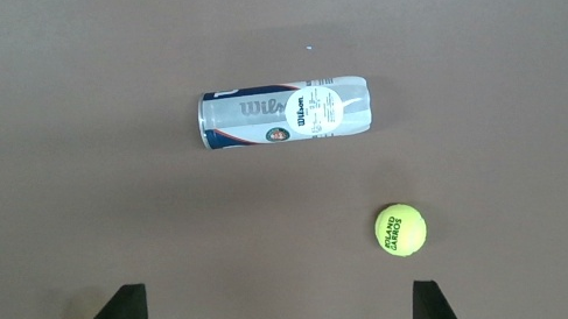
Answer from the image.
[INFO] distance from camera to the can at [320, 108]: 55 centimetres
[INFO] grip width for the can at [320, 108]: 7 centimetres
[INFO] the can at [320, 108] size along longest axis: 21 centimetres
